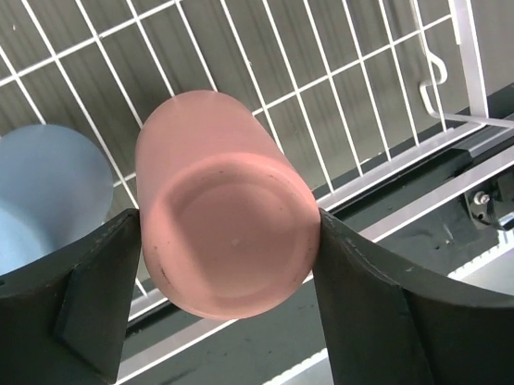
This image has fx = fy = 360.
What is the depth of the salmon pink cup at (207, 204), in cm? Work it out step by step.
Physical span ~ 5.7 cm
Edges: (140, 212), (312, 194)
Span in the image = sqrt((312 - 140)**2 + (212 - 194)**2) = 173 px
Distance from the camera = focal length * physical span / span in the image = 360 * 5.7 / 173 = 11.9 cm
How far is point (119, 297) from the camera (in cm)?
11.7
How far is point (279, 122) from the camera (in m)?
0.296
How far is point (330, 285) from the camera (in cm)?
11.7
